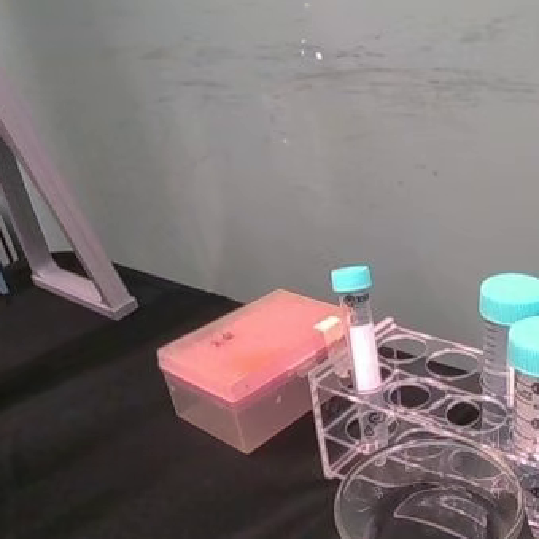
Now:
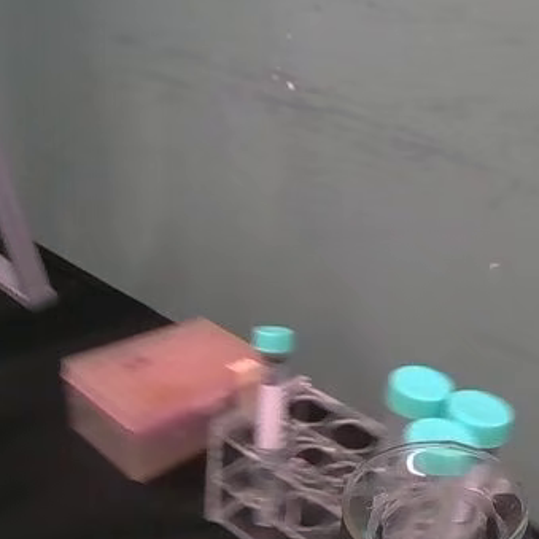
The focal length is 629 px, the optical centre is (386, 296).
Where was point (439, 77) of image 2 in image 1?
[466, 4]
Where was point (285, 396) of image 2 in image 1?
[377, 339]
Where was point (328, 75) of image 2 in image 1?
[353, 34]
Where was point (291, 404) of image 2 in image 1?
[385, 346]
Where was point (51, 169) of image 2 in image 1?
[112, 199]
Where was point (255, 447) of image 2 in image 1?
[355, 390]
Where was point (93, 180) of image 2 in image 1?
[151, 200]
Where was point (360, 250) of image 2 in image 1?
[420, 205]
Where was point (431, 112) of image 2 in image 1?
[465, 43]
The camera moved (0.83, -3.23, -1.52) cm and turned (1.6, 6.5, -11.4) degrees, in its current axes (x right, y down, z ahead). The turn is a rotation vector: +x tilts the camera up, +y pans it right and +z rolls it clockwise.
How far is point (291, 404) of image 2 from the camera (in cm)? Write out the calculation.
In image 1: (385, 346)
Lens distortion: small
Without the rotation = (385, 346) rotated by (-1.6, -6.5, 11.4) degrees = (302, 356)
Shift in y = 356 − 404 = -48 px
Pixels from centre = 356 − 296 = 60 px
Depth = (focal length × move down − pixels from centre × move ahead) ÷ shift = (629 × (-3.23) − 60 × (-1.52)) ÷ (-48) = (-2031.67 − (-91.2)) ÷ (-48) = -1940.47 ÷ (-48) = 40.4 cm
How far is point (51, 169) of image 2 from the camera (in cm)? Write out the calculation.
In image 1: (112, 199)
Lens distortion: small
Without the rotation = (112, 199) rotated by (-1.6, -6.5, 11.4) degrees = (49, 150)
Shift in y = 150 − 169 = -19 px
Pixels from centre = 150 − 296 = -146 px
Depth = (focal length × move down − pixels from centre × move ahead) ÷ shift = (629 × (-3.23) − (-146) × (-1.52)) ÷ (-19) = (-2031.67 − 221.92) ÷ (-19) = -2253.59 ÷ (-19) = 118.6 cm
